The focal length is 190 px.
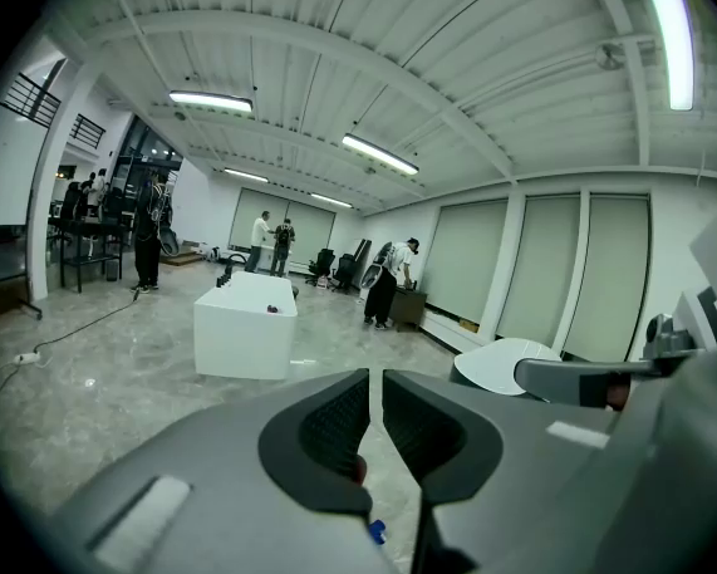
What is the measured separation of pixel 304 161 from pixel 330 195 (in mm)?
1281

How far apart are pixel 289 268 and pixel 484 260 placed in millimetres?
4820

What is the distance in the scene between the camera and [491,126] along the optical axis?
4.446 feet

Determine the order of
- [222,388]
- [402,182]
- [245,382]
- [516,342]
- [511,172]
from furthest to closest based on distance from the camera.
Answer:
[402,182], [511,172], [516,342], [245,382], [222,388]

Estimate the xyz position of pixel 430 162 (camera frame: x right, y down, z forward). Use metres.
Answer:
(1.088, -1.952, 2.490)

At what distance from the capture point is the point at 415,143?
7.031 ft

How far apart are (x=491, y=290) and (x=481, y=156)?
183.8cm

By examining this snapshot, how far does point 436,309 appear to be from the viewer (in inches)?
128.07

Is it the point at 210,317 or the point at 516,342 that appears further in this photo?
the point at 516,342

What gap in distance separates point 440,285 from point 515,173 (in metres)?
2.14

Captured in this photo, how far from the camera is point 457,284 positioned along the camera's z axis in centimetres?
285.0

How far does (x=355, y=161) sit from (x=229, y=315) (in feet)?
9.59

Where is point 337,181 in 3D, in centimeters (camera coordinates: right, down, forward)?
(-55.2, -254.5, 421.2)

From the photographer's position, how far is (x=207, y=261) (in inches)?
180.14

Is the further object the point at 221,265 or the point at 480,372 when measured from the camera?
the point at 221,265

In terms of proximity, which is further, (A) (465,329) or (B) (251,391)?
(A) (465,329)

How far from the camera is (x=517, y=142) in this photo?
54.27 inches

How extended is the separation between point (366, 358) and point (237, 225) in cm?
516.3

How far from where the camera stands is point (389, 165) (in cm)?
290.7

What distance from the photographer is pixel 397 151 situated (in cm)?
244.0

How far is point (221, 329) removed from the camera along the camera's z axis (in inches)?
45.84

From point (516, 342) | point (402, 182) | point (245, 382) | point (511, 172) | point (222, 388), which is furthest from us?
point (402, 182)

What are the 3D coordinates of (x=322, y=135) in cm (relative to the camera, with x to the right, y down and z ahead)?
(-59.7, -228.5, 237.8)
